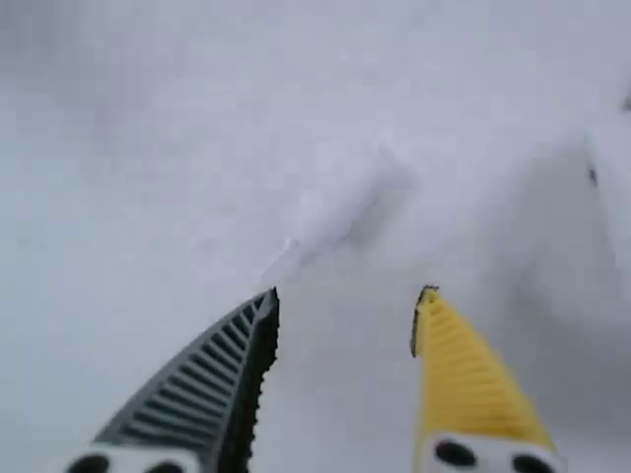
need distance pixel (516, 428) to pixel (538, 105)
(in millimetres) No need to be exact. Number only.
100

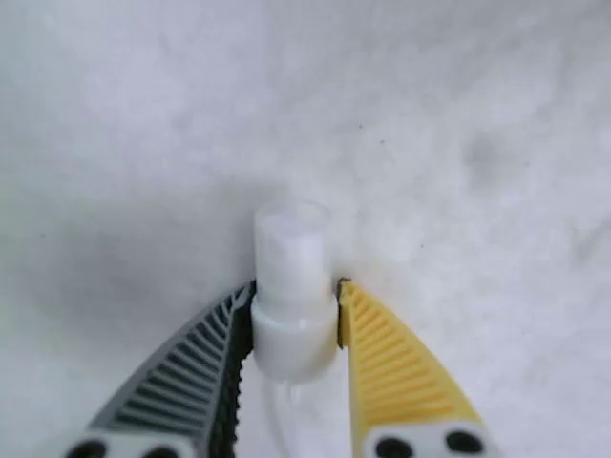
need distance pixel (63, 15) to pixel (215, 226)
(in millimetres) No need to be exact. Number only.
61

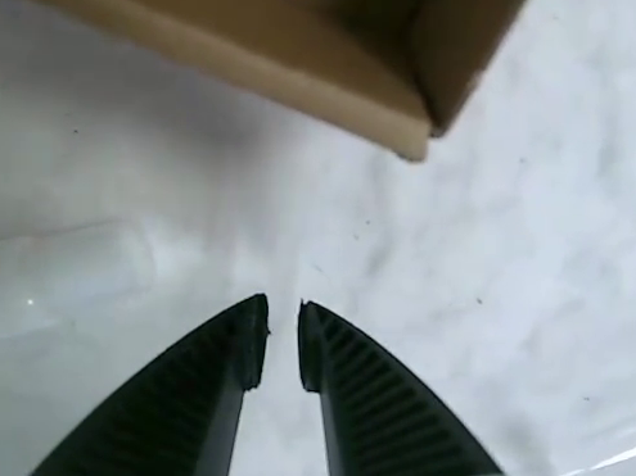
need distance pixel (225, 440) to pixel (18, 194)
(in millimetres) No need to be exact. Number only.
84

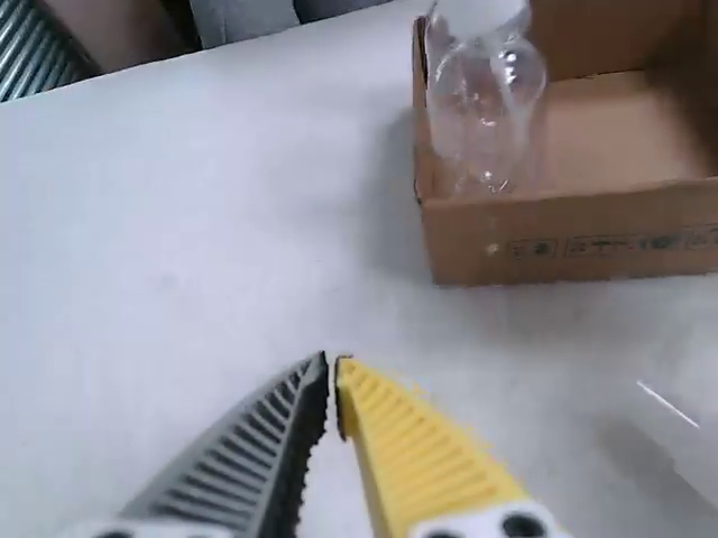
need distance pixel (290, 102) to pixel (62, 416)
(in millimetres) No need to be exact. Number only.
252

